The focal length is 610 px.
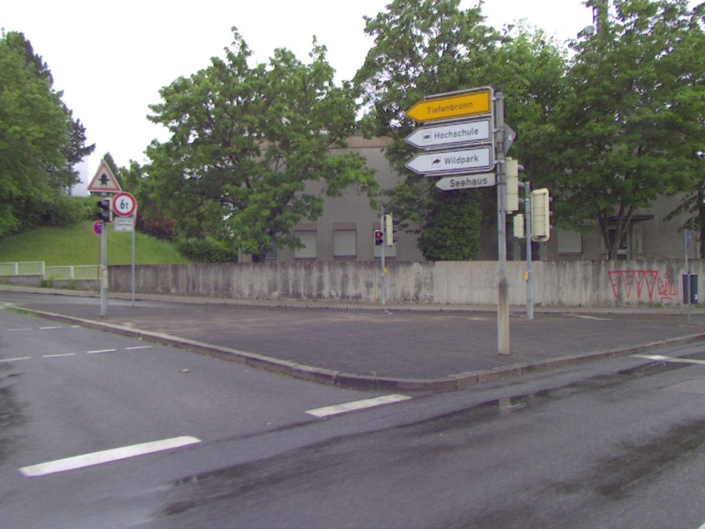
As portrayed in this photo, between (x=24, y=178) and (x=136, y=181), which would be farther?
(x=24, y=178)

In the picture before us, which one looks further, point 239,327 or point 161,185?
point 161,185

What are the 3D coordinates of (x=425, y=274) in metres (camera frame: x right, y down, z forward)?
(2.97, 0.40, 25.84)

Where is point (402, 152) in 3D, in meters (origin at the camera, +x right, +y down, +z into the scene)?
(2.26, -5.01, 28.99)

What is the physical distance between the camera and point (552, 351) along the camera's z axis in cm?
1051

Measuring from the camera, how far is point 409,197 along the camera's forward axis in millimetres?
27729

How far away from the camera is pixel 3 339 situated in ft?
35.7

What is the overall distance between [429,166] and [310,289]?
607 inches

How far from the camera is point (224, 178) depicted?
29.0 m

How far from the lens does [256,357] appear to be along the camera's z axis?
9165mm

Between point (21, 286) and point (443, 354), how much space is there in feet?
81.7

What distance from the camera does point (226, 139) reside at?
85.0 feet

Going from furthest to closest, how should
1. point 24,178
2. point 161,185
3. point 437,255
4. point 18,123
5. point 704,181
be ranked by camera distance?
point 24,178 → point 18,123 → point 704,181 → point 437,255 → point 161,185

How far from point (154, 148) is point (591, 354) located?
24.7 metres

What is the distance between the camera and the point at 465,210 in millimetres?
26646

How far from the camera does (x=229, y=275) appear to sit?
25.8 meters

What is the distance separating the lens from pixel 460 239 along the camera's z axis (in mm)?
27011

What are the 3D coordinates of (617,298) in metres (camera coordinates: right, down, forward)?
(10.95, 1.36, 26.96)

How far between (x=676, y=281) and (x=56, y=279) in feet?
91.2

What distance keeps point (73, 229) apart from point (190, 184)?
25.2 metres

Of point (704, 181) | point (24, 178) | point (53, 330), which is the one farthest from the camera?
point (24, 178)

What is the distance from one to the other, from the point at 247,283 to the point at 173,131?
24.2 ft

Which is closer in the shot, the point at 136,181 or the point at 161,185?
the point at 161,185
